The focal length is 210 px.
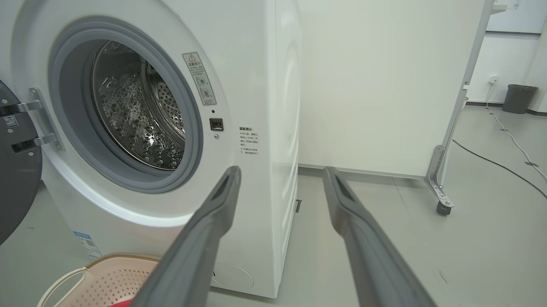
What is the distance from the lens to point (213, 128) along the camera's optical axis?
1.136 ft

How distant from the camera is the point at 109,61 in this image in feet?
1.578

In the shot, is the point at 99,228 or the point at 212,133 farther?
the point at 99,228

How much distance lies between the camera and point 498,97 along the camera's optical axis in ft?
7.759

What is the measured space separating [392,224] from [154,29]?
0.900 metres

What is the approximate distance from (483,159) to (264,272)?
152.3cm

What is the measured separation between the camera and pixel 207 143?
14.28 inches

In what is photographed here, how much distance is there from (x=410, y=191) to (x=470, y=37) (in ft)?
2.089

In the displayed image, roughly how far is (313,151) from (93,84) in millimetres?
815

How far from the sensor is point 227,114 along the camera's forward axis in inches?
12.95

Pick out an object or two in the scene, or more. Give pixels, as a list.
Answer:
- machine (280, 170)
- dark bin (519, 97)

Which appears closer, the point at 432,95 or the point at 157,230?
the point at 157,230

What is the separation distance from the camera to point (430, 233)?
0.721m

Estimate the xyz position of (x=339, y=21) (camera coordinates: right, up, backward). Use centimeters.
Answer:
(23.2, 46.3, -72.4)

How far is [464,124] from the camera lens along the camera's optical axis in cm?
179.4

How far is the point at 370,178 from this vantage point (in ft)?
3.496

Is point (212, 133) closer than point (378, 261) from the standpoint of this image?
No

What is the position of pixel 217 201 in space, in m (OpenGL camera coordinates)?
(-0.021, -0.018, -0.078)
